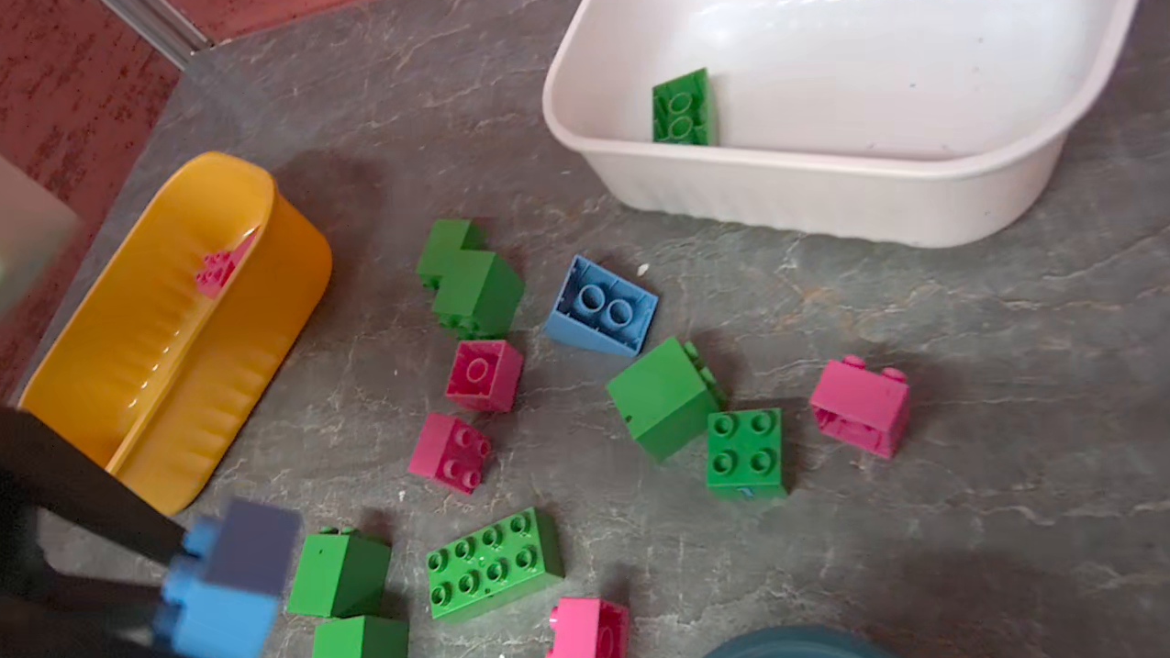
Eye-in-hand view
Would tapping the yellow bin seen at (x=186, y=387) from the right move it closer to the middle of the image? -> no
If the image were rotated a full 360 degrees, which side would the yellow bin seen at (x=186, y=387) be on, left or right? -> left
